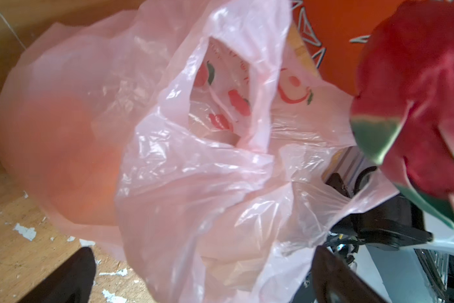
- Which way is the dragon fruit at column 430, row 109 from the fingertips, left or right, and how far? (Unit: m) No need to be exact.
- 0.12 m right, more or less.
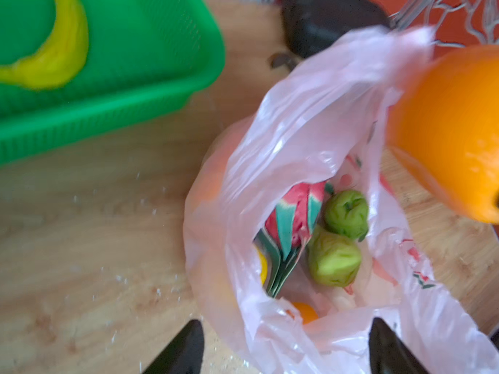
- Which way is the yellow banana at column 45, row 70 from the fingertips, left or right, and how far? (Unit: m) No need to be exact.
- 0.25 m left, more or less.
